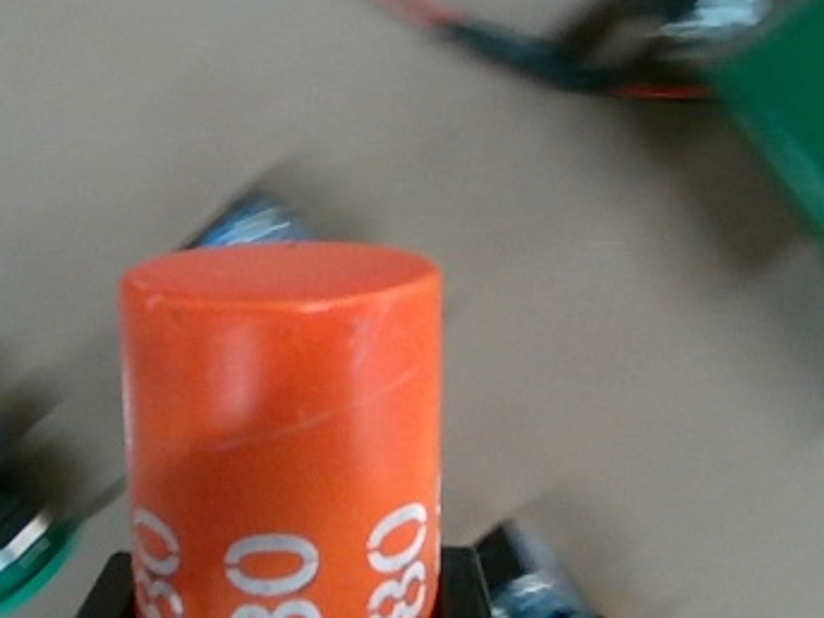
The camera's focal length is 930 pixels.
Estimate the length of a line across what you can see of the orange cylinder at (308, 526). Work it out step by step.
Physical size ≈ 4.1 cm
Endpoints: (132, 526), (439, 526)
Size in pixels = 439 - 132 = 307 px
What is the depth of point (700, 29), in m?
0.24
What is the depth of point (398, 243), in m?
0.31
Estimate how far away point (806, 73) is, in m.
0.24
